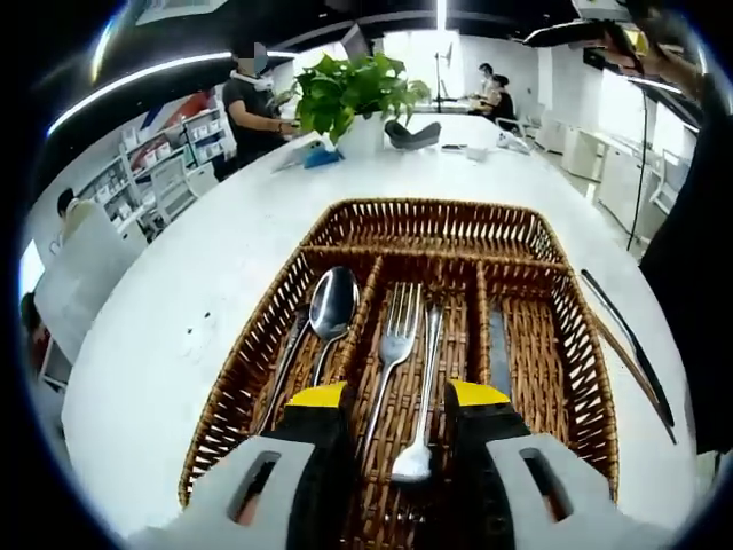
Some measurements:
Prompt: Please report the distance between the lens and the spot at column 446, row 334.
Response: Approx. 18.9cm.

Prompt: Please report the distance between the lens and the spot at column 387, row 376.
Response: Approx. 16.5cm.

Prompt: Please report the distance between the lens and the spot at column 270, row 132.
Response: Approx. 101.3cm.

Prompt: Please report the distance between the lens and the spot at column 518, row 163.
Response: Approx. 51.7cm.

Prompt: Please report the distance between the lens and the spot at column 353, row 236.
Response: Approx. 29.7cm.

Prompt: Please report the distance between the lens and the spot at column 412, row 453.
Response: Approx. 12.3cm.

